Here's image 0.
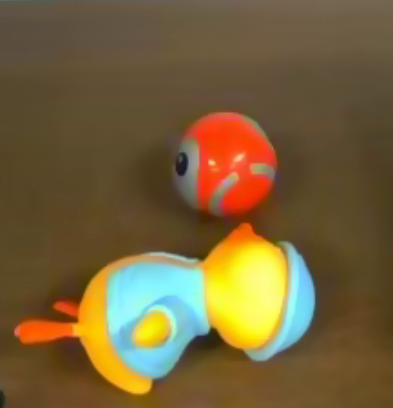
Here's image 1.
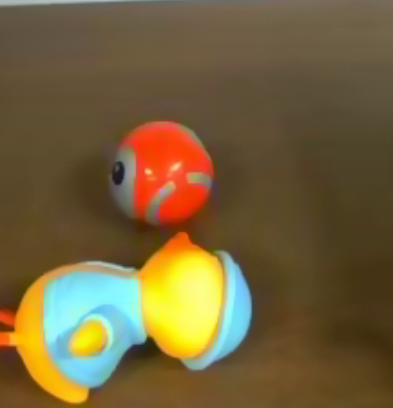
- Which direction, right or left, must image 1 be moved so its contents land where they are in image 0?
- right
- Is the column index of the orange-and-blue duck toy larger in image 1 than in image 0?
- no
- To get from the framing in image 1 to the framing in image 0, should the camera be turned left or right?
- left
